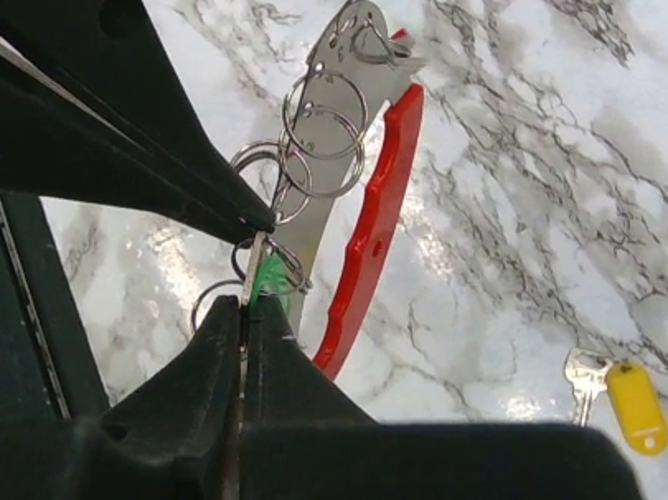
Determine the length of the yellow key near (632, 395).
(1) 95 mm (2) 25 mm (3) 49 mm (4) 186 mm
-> (3) 49 mm
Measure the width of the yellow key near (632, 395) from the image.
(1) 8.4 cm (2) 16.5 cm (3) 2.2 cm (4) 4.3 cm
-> (3) 2.2 cm
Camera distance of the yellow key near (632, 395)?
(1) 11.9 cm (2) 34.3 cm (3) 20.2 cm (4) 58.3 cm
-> (2) 34.3 cm
